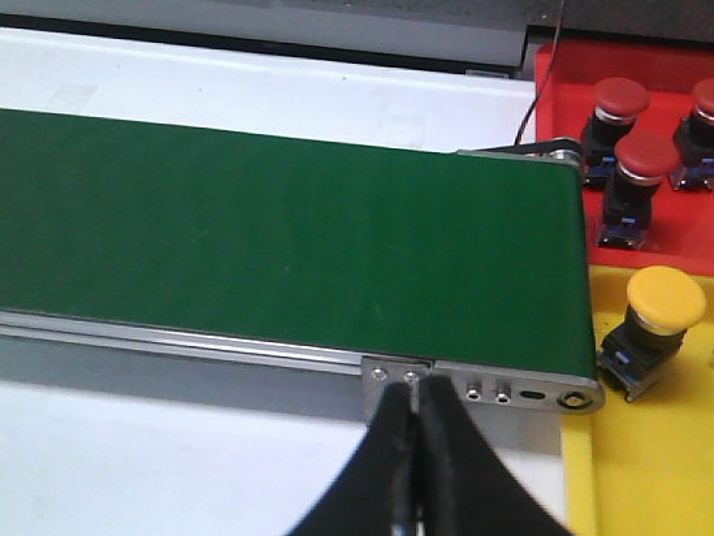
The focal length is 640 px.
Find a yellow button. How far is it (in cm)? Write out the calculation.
Position in the image: (663, 295)
Opposite edges: (639, 271), (693, 324)
Size in pixels = √((693 − 639)² + (324 − 271)²) = 76 px
Actual size ≈ 3.6 cm
Distance = focal length × actual size ÷ size in pixels = 640 × 3.6 ÷ 76 = 30.3 cm
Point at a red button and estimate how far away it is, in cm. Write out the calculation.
Position in the image: (619, 95)
Opposite edges: (595, 96), (648, 96)
Size in pixels = 648 − 595 = 53 px
Actual size ≈ 3.5 cm
Distance = focal length × actual size ÷ size in pixels = 640 × 3.5 ÷ 53 = 42.3 cm
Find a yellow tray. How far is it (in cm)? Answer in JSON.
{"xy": [657, 495], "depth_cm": 32.8}
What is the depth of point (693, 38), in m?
0.513
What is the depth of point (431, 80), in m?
0.569
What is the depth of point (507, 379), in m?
0.294
